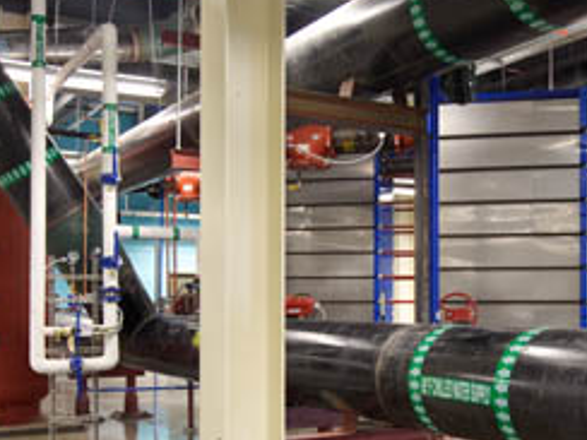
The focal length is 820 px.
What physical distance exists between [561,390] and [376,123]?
2824mm

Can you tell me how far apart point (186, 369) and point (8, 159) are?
2028 mm

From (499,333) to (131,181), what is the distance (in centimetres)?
594

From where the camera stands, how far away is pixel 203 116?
13.8 ft

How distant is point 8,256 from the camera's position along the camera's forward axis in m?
7.79

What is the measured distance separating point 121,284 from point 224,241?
2.76 m

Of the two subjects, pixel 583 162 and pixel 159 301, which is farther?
pixel 159 301

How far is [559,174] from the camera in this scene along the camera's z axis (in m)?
6.16

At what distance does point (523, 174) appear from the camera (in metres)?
6.24

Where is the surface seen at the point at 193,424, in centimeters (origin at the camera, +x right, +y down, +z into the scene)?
(-95, 201, 805)

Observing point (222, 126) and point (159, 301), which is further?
point (159, 301)

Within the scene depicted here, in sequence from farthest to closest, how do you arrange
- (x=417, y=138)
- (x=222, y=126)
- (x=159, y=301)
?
(x=159, y=301) → (x=417, y=138) → (x=222, y=126)

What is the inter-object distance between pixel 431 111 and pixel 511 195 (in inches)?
40.4

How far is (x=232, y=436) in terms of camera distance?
3920 millimetres

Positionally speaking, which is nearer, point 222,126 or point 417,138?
point 222,126

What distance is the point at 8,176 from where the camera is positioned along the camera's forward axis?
6159 mm

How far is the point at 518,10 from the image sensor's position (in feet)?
13.1

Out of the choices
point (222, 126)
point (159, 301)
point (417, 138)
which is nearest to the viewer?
point (222, 126)

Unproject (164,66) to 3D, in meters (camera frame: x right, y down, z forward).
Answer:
(-1.62, -1.98, 10.84)

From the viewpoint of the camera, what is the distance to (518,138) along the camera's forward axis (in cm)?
627

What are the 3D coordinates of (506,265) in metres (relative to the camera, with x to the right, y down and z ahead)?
(1.68, 0.36, 6.24)

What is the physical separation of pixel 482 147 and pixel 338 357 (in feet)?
8.68

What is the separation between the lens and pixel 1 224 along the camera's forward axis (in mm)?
7799
